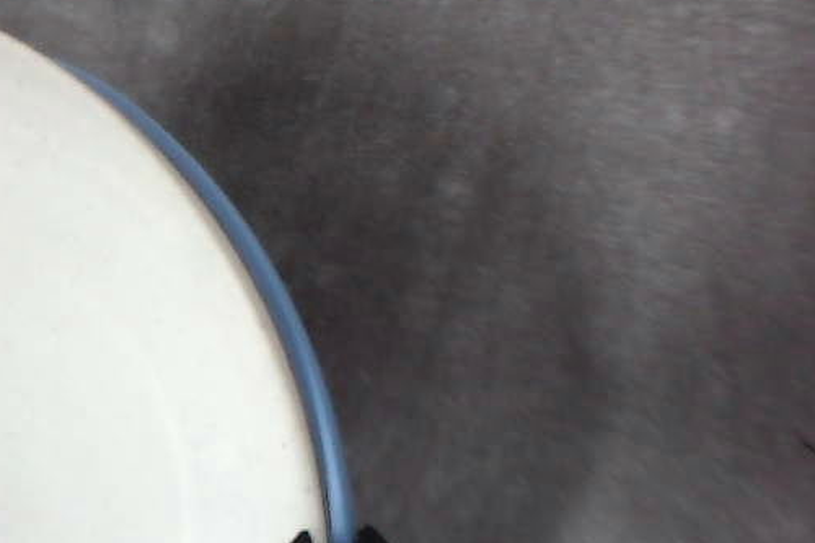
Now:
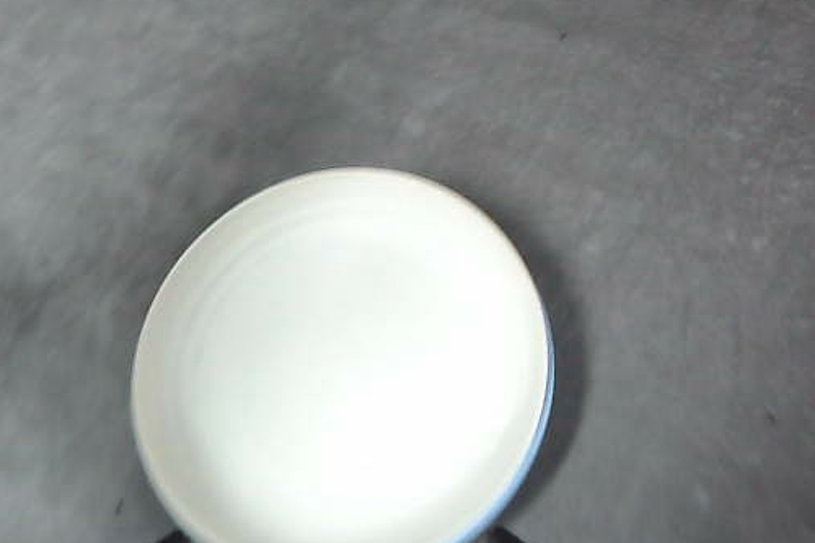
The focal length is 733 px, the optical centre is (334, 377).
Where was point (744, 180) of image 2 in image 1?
[680, 15]
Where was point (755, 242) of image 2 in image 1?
[721, 124]
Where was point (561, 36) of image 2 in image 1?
out of view
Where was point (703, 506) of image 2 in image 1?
out of view
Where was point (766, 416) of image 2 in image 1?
[800, 446]
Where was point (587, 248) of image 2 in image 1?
[448, 196]
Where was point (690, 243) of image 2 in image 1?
[610, 151]
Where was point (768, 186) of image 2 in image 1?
[724, 17]
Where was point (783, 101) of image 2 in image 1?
out of view
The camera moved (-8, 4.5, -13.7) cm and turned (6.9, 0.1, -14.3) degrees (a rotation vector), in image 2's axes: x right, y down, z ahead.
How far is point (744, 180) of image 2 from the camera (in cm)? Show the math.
Match in image 1: (680, 15)
Lens distortion: small
With the camera's turn undone = (680, 15) rotated by (-6.9, -0.1, 14.3) degrees = (728, 209)
Disparity in y = 209 - 180 = 29 px
Pixels from centre = 209 - 377 = -168 px
Depth = (focal length × move down - pixels from centre × move ahead) / disparity = (733 × 4.5 - (-168) × (-13.7)) / 29 = (3298.5 - 2301.6) / 29 = 996.9 / 29 = 34.4 cm
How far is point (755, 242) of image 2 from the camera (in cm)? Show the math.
Match in image 1: (721, 124)
Lens distortion: small
With the camera's turn undone = (721, 124) rotated by (-6.9, -0.1, 14.3) degrees = (748, 318)
Disparity in y = 318 - 242 = 76 px
Pixels from centre = 318 - 377 = -59 px
Depth = (focal length × move down - pixels from centre × move ahead) / disparity = (733 × 4.5 - (-59) × (-13.7)) / 76 = (3298.5 - 808.3) / 76 = 2490.2 / 76 = 32.8 cm
